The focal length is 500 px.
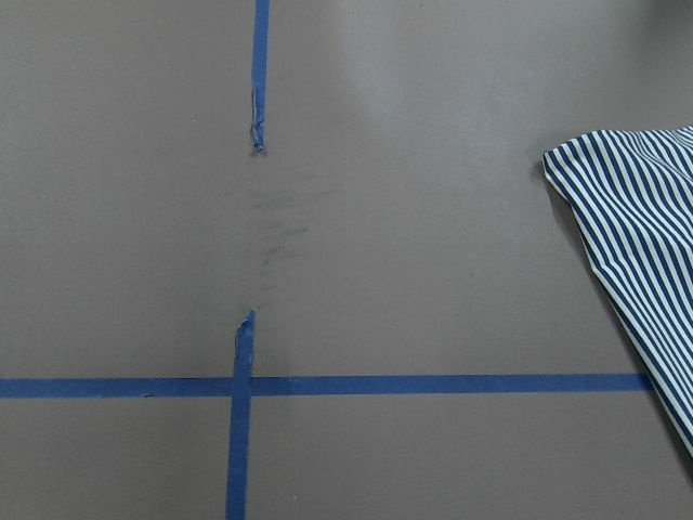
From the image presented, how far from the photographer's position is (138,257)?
292mm

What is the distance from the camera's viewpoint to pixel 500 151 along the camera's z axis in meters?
0.345

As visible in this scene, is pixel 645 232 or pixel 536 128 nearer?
pixel 645 232

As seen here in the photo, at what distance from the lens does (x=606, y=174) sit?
1.105 ft

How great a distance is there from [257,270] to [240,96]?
0.125 m

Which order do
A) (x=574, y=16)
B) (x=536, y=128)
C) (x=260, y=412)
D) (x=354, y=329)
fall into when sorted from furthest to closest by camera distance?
(x=574, y=16) > (x=536, y=128) > (x=354, y=329) > (x=260, y=412)

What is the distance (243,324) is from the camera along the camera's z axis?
0.932ft

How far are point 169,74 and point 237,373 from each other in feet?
0.684

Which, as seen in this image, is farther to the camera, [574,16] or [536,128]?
[574,16]

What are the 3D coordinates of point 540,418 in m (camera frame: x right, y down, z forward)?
(0.108, 0.087, 0.280)

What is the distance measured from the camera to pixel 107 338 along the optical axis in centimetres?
27.4

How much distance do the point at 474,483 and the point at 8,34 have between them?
41.1cm

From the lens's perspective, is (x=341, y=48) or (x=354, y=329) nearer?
(x=354, y=329)

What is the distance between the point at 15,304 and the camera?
0.276 metres

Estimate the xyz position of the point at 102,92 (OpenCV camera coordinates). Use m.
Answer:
(-0.161, -0.112, 0.331)

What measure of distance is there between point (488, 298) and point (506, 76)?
17.4 centimetres

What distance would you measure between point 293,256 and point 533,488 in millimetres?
183

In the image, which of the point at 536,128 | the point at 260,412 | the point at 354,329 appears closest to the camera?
the point at 260,412

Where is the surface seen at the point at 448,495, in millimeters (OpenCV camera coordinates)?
(53, 121, 261)

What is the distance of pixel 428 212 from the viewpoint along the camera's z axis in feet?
1.053

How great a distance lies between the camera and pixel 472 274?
0.308 meters

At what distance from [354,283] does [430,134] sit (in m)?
0.121

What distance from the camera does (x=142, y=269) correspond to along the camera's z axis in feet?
0.952
